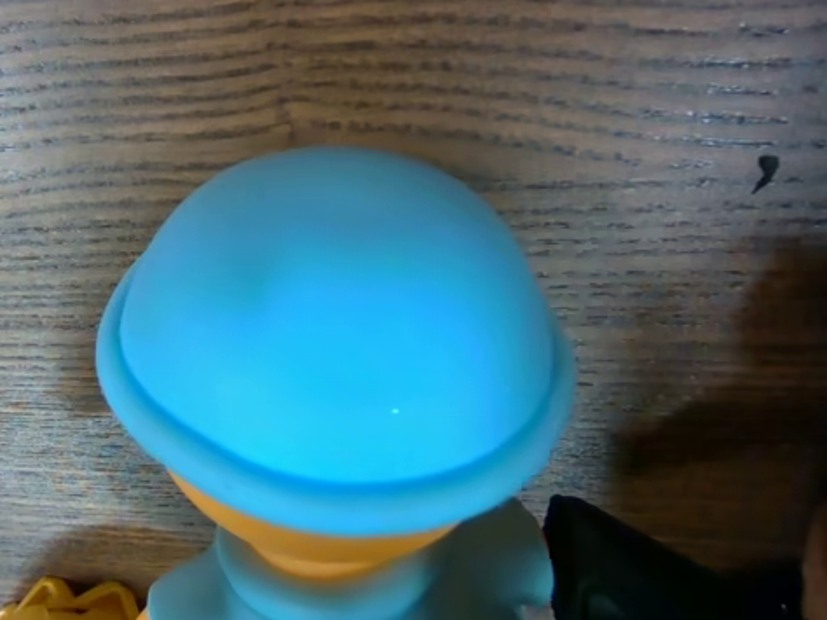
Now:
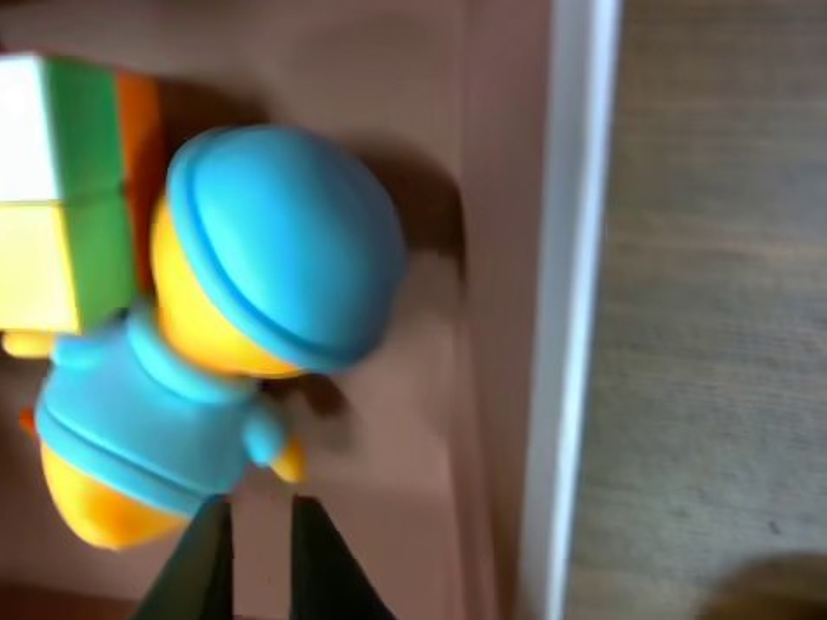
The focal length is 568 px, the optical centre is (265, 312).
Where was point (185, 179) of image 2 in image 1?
moved
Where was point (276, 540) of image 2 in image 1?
out of view
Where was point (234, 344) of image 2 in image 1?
moved
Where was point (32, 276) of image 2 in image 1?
out of view
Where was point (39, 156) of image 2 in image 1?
out of view
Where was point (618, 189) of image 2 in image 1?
out of view
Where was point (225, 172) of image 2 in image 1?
moved
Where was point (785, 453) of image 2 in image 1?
out of view
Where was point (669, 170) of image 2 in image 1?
out of view
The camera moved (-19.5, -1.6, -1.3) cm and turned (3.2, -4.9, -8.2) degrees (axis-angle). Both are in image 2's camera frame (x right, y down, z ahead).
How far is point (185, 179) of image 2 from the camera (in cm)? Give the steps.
Same point in image 1: it moved, so can't triangulate
Depth by eye ≈ 9.9 cm
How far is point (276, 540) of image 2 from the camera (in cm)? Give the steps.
Same point in image 1: out of view, so can't triangulate
Depth by eye ≈ 17.2 cm
